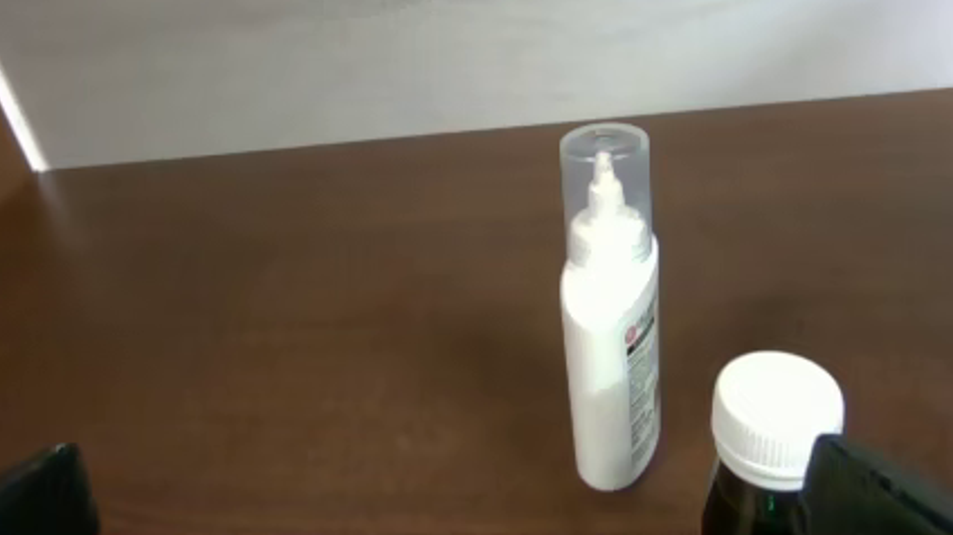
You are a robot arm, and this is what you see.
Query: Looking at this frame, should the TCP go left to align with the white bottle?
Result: No
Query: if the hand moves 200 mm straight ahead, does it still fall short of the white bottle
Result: No
